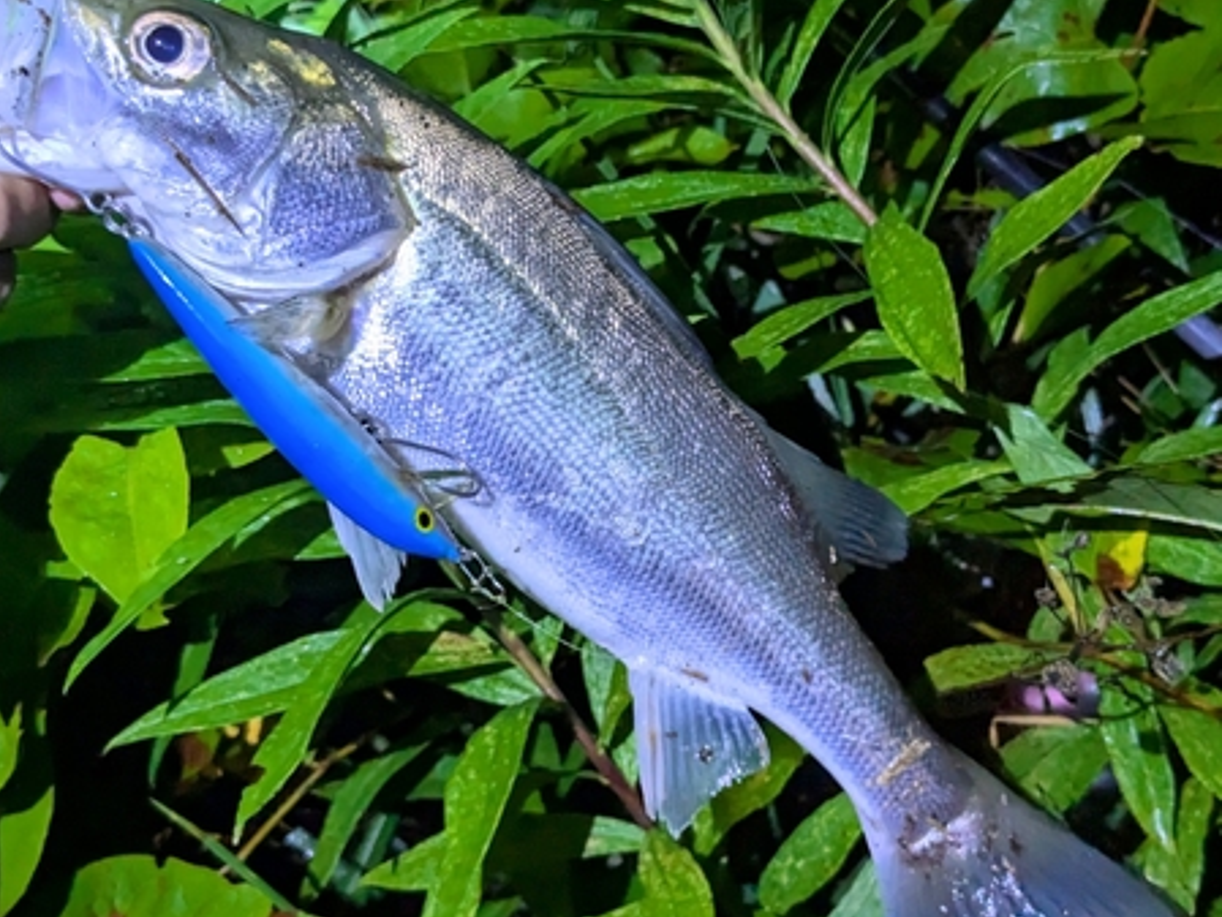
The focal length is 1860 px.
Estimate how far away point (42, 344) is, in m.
0.439
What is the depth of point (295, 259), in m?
0.400
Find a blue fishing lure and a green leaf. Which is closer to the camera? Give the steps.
Blue fishing lure: at (300, 417), depth ≈ 38.7 cm
Green leaf: at (466, 844), depth ≈ 43.8 cm
Comparison: 38.7 < 43.8
Answer: blue fishing lure
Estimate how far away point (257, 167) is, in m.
0.398
